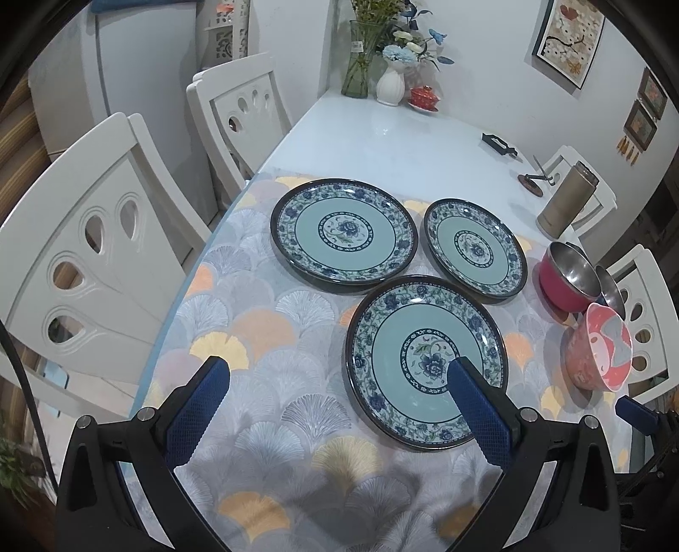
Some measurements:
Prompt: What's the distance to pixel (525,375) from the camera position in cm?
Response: 23.4 cm

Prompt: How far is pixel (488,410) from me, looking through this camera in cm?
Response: 7.0 cm

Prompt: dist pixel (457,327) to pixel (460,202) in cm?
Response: 21.4 cm

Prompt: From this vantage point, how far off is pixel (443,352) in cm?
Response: 23.9 cm

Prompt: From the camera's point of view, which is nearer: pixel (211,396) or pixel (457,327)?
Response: Pixel (211,396)

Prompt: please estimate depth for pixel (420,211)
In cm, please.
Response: 36.0 cm

